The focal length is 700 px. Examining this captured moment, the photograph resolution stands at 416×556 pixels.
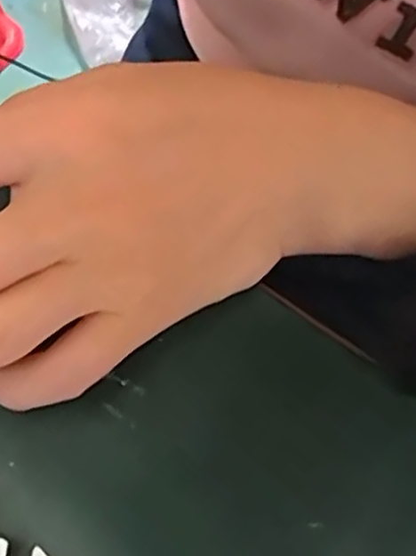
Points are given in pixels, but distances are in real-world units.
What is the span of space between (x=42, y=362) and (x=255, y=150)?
0.275 ft

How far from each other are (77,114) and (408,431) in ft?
0.417

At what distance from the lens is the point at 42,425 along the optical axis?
203 millimetres

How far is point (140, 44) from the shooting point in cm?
46.0

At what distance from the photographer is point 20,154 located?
0.181 metres

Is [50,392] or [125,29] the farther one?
[125,29]

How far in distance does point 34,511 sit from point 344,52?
0.639 feet

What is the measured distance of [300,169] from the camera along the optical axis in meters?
0.203

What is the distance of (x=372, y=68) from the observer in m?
0.266

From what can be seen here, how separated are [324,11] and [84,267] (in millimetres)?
142

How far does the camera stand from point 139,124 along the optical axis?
0.187 meters

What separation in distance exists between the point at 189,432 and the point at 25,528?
0.174ft

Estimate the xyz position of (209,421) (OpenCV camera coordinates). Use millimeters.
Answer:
(0, 41, 208)

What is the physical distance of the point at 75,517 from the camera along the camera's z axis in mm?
194

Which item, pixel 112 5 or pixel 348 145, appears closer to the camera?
pixel 348 145

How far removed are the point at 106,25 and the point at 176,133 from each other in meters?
1.031

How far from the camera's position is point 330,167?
20.6cm

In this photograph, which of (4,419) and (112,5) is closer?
(4,419)

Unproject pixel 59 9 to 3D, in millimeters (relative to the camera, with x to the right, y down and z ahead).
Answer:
(-262, -473, 1174)

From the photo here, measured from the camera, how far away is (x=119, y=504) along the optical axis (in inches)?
7.79

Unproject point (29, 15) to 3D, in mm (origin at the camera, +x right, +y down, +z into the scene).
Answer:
(-312, -459, 1162)
